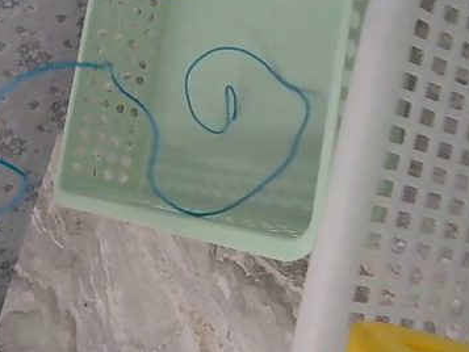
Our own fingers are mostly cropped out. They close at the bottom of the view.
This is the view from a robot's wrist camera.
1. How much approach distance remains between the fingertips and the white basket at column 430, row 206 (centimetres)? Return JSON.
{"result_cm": 11.1}
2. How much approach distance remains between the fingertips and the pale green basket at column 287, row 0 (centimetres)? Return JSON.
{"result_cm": 31.0}
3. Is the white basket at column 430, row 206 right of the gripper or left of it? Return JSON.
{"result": "right"}
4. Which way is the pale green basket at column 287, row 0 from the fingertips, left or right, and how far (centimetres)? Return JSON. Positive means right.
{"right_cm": 9.0}
